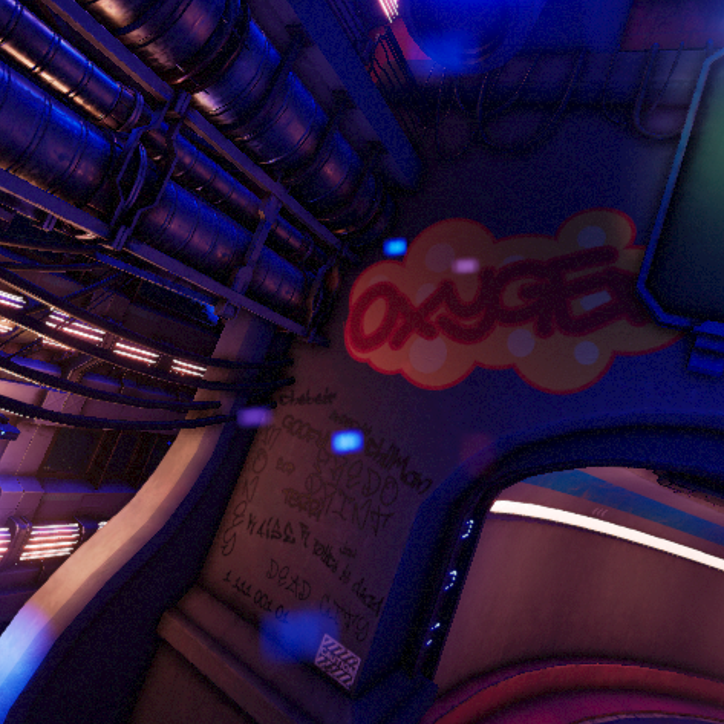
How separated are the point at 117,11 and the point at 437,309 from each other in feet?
24.8

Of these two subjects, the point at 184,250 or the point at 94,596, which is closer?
the point at 184,250

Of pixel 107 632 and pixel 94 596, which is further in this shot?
pixel 107 632

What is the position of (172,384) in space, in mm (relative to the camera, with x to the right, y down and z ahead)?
(-5415, 608, 14261)

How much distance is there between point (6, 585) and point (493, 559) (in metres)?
15.0

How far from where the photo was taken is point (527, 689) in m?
22.6

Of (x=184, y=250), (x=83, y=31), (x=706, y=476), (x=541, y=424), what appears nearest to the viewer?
(x=83, y=31)

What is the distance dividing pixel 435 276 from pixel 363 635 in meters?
7.61

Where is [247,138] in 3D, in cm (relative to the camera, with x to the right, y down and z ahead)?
(-197, -388, 828)

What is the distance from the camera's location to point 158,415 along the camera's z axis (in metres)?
13.6

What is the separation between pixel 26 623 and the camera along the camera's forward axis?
9.18m

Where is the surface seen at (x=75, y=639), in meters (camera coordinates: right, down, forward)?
(-5.19, 5.00, 9.42)

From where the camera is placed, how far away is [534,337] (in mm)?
9768

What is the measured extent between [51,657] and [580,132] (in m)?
14.5

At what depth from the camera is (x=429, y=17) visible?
29.7 ft

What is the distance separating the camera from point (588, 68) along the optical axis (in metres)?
10.1

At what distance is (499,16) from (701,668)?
39.0m

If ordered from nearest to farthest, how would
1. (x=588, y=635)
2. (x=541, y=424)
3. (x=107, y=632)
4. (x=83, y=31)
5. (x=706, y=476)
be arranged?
(x=83, y=31)
(x=541, y=424)
(x=107, y=632)
(x=706, y=476)
(x=588, y=635)

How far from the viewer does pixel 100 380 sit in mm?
12254

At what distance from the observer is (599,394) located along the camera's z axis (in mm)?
9009

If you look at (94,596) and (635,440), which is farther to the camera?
(635,440)

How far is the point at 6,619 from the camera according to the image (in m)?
11.8

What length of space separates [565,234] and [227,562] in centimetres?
1056
